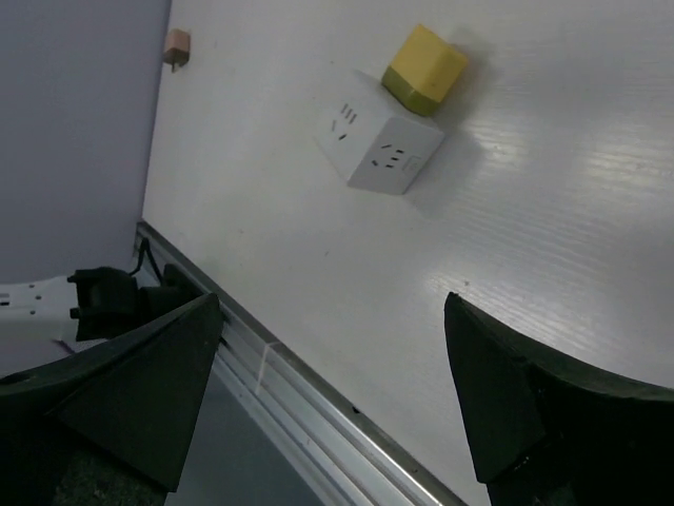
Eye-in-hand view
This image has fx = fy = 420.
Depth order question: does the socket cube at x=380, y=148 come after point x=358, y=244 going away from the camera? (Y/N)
N

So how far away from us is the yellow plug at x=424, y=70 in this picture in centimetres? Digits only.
26.4

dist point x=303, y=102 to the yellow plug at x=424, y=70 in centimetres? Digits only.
18.4

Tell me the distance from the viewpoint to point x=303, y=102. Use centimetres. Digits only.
41.9

